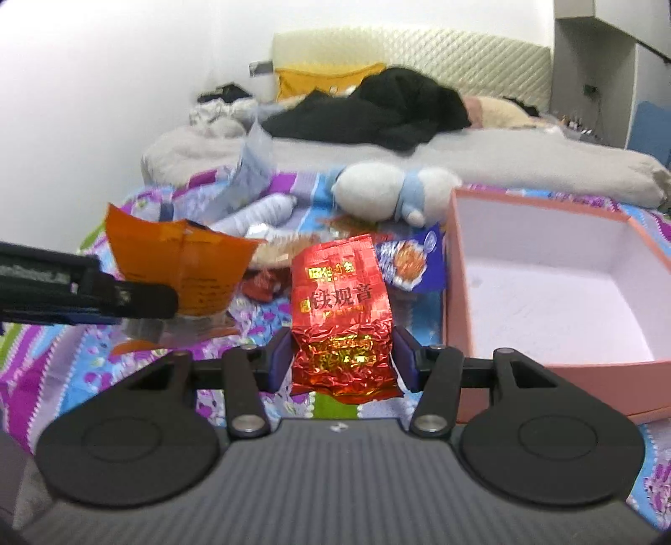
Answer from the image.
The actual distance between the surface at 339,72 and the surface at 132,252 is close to 72 inches.
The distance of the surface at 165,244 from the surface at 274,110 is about 44 inches.
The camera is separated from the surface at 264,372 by 4 inches.
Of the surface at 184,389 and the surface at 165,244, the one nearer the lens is the surface at 184,389.
